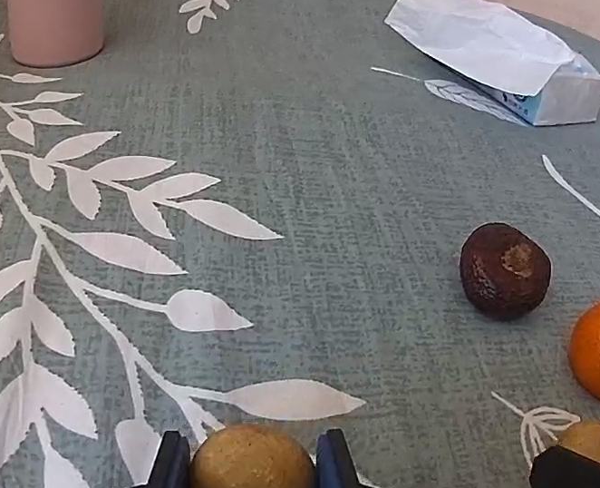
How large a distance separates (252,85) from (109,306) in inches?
7.26

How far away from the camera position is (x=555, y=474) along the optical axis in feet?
0.444

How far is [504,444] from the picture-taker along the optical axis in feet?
0.540

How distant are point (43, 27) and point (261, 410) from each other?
28.0 cm

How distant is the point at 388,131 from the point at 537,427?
181mm

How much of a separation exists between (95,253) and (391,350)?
113mm

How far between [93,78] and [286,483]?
0.885 feet

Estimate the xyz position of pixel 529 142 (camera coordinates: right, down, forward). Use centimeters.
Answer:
(14.6, -6.6, 33.1)

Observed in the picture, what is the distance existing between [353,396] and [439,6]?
290 mm

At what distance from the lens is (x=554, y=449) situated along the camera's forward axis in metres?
0.138

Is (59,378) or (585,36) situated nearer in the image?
(59,378)

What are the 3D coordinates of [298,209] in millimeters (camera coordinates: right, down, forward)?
(-1, -15, 239)

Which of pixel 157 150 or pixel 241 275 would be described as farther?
pixel 157 150

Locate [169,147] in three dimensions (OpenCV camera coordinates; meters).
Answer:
(-0.061, -0.046, 0.257)

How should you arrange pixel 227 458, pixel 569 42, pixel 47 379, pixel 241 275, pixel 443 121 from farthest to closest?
pixel 569 42, pixel 443 121, pixel 241 275, pixel 47 379, pixel 227 458

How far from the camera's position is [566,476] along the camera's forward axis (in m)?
0.132

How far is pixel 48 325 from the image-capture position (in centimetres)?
16.8

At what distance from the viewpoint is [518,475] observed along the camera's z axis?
0.156m

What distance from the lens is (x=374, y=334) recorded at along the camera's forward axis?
192 millimetres

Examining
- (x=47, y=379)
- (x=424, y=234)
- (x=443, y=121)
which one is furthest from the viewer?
(x=443, y=121)

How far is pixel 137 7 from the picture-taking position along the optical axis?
40.5 cm

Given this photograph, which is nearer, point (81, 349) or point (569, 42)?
point (81, 349)

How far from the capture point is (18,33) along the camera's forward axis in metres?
0.309
